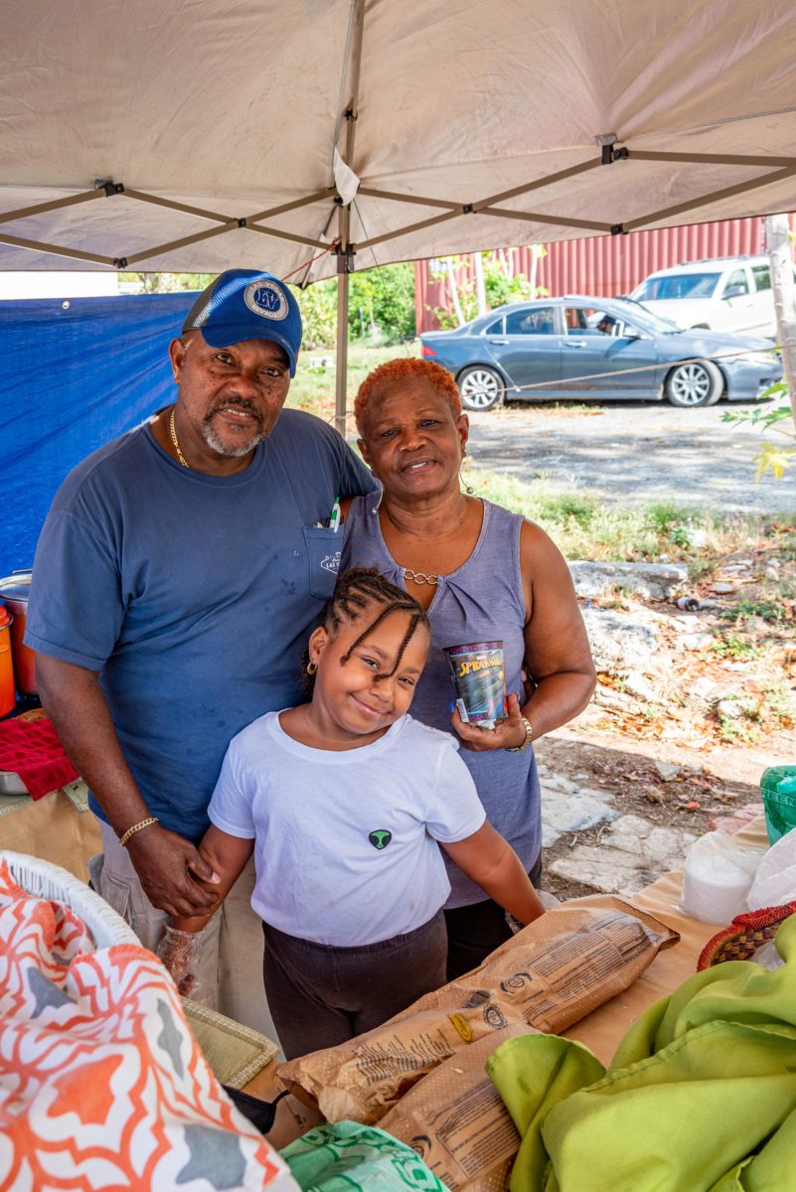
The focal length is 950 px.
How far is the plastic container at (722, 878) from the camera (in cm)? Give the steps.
Edges: (728, 834), (700, 922)
Real size ≈ 19.2 cm
Size in the image = √((728 − 700)² + (922 − 834)²) = 92 px
Depth = focal length × real size / size in the image = 950 × 19.2 / 92 = 198.3 cm
